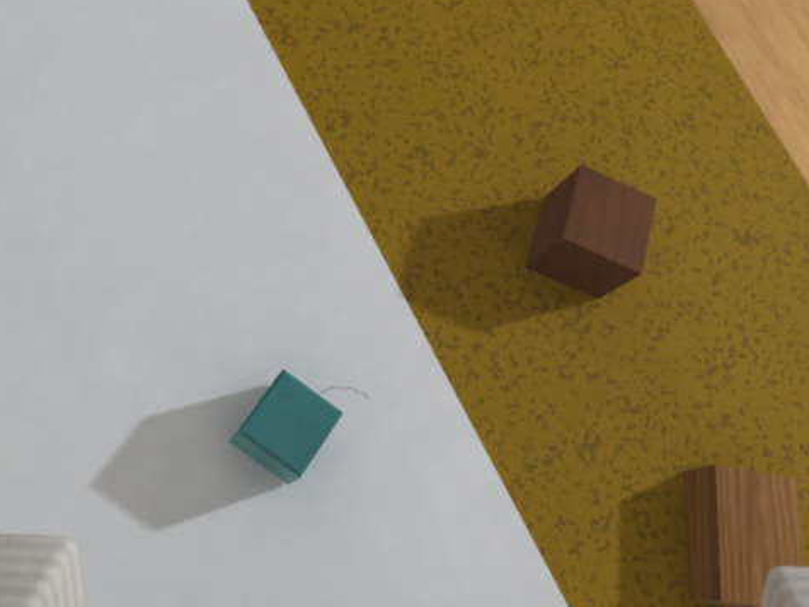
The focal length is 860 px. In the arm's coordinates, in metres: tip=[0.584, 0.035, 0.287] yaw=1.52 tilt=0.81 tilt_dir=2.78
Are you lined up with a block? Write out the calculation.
Block: pixel (738, 532)
Spot straight below the gripper: (229, 589)
Error right in the picture ≈ 0.183 m
Error up in the picture ≈ 0.026 m
Picture right, in the arm's axes = (cos(yaw), sin(yaw)) = (cos(1.52), sin(1.52)) = (0.051, 0.999)
Picture up, in the arm's axes = (-sin(yaw), cos(yaw)) = (-0.999, 0.051)
Move = error right × picture right + error up × picture up = 0.183 × (0.051, 0.999) + 0.026 × (-0.999, 0.051) = (-0.017, 0.184) m
Goal = tip + move = (0.584, 0.035) + (-0.017, 0.184) = (0.567, 0.219) m
Length of the move = √((-0.017)² + 0.184²) = 0.185 m
Lined up (within 0.02 m)? 0.185 ≥ 0.02, so no
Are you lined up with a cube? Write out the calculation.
Cube: pixel (286, 428)
Spot straight below the gripper: (229, 589)
Error right in the picture ≈ 0.010 m
Error up in the picture ≈ 0.048 m
Picture right, in the arm's axes = (cos(yaw), sin(yaw)) = (cos(1.52), sin(1.52)) = (0.051, 0.999)
Picture up, in the arm's axes = (-sin(yaw), cos(yaw)) = (-0.999, 0.051)
Move = error right × picture right + error up × picture up = 0.010 × (0.051, 0.999) + 0.048 × (-0.999, 0.051) = (-0.047, 0.012) m
Goal = tip + move = (0.584, 0.035) + (-0.047, 0.012) = (0.537, 0.047) m
Length of the move = √((-0.047)² + 0.012²) = 0.049 m
Lined up (within 0.02 m)? 0.049 ≥ 0.02, so no
